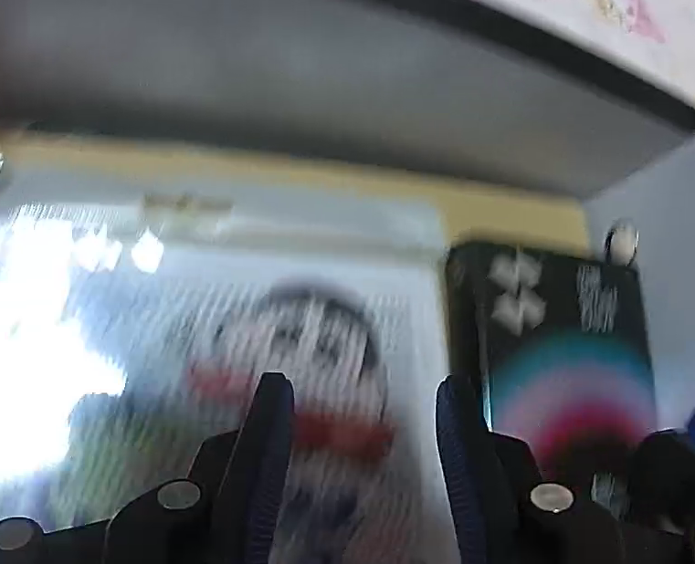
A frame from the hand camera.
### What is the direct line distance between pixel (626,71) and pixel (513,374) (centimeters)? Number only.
11.8

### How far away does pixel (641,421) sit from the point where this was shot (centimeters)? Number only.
21.8

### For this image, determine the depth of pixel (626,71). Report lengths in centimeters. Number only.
17.5

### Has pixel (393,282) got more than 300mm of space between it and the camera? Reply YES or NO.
NO

